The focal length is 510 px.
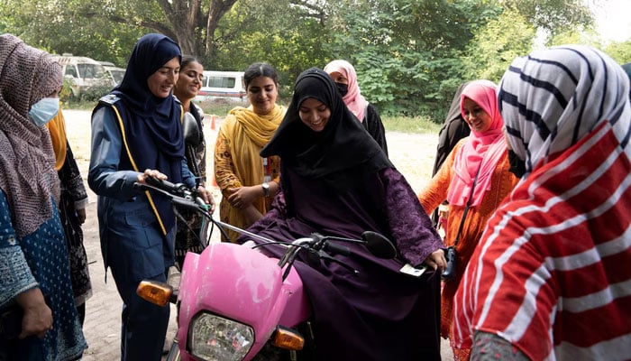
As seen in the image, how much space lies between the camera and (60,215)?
269cm

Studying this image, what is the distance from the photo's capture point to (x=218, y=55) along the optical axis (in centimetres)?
2333

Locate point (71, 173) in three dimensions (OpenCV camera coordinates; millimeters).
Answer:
(-1394, -39, 2914)

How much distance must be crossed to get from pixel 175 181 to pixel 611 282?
231 cm

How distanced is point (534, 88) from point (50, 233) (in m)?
2.06

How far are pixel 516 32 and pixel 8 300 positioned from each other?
17.7m

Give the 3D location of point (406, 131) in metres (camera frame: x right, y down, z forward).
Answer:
(2.89, -1.57, 16.28)

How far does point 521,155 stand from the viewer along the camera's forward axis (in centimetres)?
138

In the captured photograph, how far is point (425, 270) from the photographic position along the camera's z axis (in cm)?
249

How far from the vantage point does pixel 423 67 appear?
18.8 metres

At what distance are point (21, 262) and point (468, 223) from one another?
7.48 ft

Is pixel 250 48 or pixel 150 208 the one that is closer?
pixel 150 208

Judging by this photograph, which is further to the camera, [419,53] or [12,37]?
[419,53]

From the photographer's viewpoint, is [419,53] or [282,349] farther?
[419,53]

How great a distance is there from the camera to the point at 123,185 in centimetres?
229

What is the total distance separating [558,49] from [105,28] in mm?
21723

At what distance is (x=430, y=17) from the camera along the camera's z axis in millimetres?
19734

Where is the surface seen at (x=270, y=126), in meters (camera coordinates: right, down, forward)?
(-0.31, -0.38, 3.59)

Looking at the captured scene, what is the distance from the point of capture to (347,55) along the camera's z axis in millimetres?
19766

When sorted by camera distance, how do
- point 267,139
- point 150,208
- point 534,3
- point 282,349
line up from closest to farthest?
point 282,349
point 150,208
point 267,139
point 534,3

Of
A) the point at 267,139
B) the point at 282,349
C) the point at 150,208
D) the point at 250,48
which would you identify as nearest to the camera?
the point at 282,349

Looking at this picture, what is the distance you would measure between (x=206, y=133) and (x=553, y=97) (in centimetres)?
1347

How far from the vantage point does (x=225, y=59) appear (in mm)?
23516
